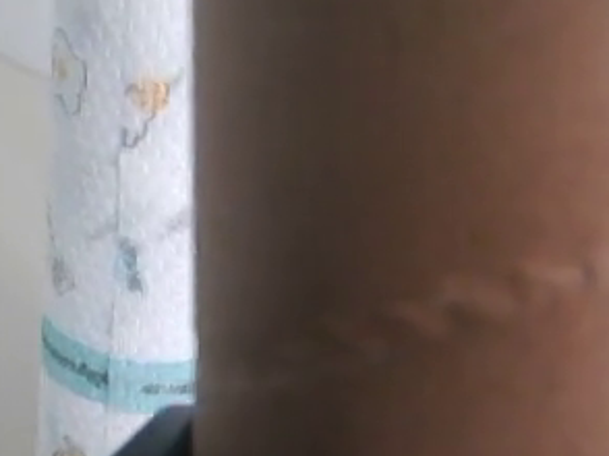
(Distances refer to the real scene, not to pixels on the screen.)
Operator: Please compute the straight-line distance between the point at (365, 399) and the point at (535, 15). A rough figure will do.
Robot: Approximately 3 centimeters.
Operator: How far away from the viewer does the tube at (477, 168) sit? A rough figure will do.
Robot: Approximately 7 centimeters.
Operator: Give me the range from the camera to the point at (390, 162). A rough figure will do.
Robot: Approximately 7 centimeters.
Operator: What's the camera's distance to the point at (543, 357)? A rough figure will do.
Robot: Approximately 7 centimeters.
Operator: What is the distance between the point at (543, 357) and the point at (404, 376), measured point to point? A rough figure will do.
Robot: Approximately 1 centimeter.
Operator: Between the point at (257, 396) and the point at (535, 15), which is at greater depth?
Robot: The point at (257, 396).
